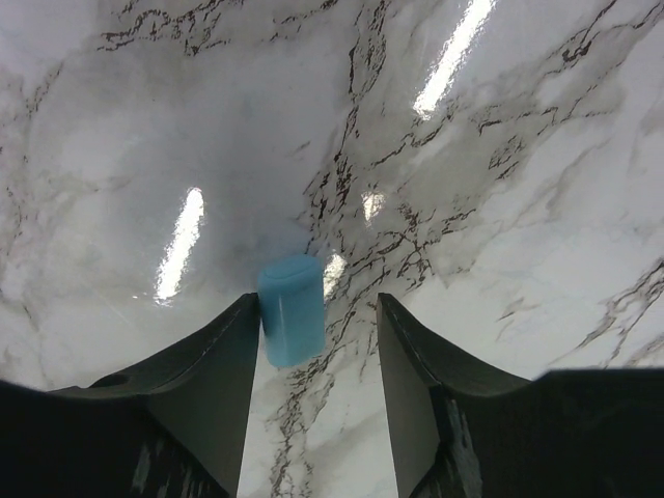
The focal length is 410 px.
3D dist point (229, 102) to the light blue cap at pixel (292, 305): 6.8 cm
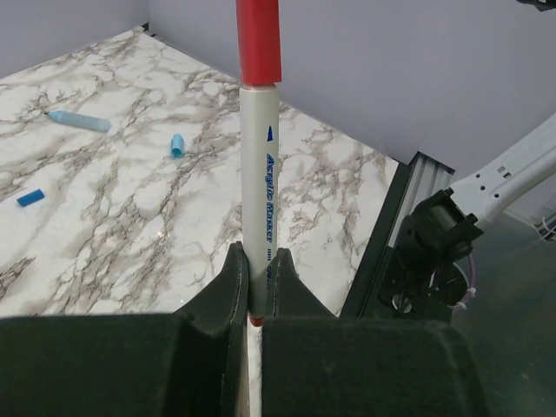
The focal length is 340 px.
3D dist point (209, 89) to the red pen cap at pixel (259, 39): 69.3 cm
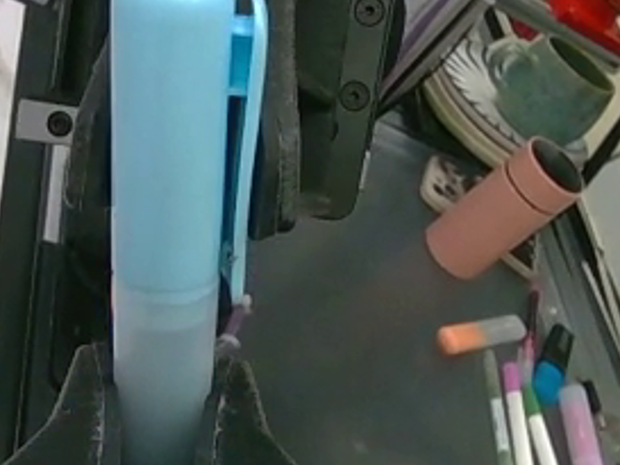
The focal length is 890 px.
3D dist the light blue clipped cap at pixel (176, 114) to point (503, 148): 86.0 cm
